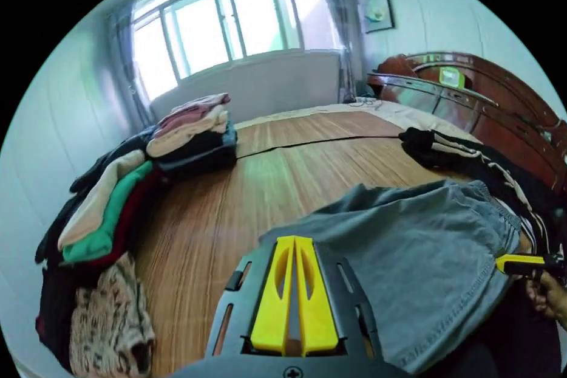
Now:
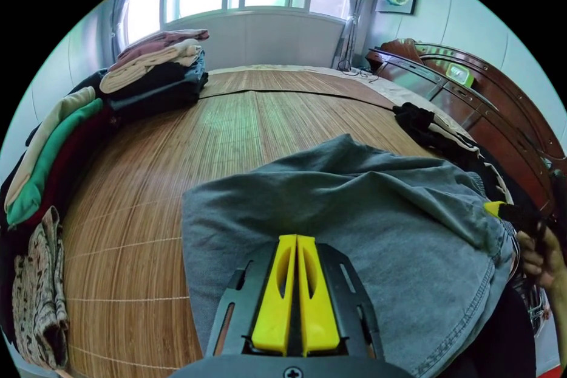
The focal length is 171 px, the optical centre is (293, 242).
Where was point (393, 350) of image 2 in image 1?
[401, 330]
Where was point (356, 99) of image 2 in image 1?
[365, 137]
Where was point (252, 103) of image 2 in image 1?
[283, 160]
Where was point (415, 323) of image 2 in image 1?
[417, 312]
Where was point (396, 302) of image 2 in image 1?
[401, 299]
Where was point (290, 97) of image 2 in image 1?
[311, 149]
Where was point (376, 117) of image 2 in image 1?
[384, 151]
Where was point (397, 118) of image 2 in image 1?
[403, 145]
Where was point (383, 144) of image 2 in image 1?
[392, 178]
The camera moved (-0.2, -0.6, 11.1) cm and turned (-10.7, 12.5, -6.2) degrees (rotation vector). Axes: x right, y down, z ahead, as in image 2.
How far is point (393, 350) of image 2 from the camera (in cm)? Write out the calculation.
Match in image 1: (401, 330)
Lens distortion: too large to triangulate
Depth ≈ 12.1 cm
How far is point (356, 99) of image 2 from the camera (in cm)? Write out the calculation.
Match in image 1: (365, 137)
Lens distortion: too large to triangulate
Depth ≈ 52.9 cm
